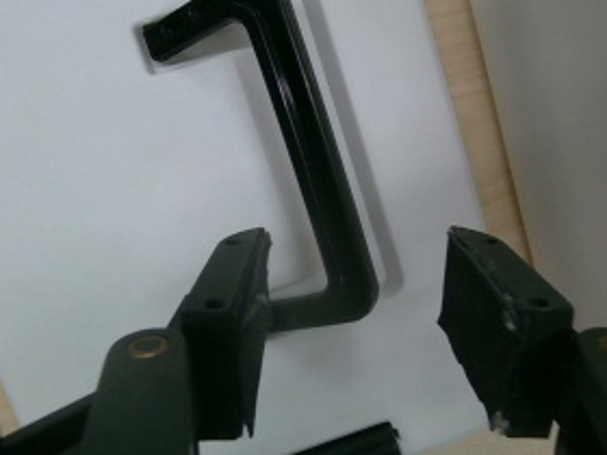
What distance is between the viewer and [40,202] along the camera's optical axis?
151mm

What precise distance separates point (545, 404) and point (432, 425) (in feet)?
0.339

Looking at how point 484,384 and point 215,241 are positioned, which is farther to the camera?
point 215,241

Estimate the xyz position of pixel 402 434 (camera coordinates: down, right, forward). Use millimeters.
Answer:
(75, 36, 168)

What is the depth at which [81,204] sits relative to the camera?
0.153 metres

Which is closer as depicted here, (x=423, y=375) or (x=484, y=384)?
(x=484, y=384)

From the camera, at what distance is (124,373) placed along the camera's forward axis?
6.5 cm

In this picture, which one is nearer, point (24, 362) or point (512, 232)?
point (24, 362)

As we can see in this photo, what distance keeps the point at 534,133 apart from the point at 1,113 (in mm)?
174

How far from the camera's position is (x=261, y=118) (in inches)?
6.07

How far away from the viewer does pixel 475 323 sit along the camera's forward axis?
0.086m

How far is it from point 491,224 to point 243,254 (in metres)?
0.132

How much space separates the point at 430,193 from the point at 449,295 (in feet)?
0.214

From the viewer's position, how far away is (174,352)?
0.069m

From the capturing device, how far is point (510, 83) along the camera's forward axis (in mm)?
166

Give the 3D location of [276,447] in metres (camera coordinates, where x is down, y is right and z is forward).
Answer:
(0.078, -0.010, 0.166)

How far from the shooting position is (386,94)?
156 millimetres

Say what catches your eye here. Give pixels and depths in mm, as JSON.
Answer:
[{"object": "black bent handle", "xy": [306, 161], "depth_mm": 134}]
